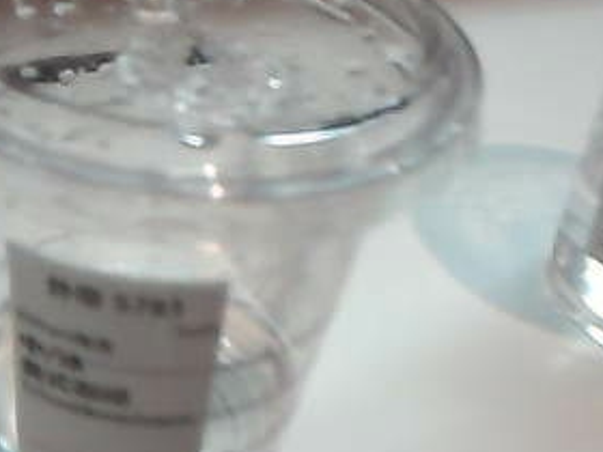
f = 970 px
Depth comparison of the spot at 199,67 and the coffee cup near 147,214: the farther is the spot at 199,67.
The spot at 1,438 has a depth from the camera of 17.4 cm.
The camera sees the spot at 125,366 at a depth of 14.5 cm.
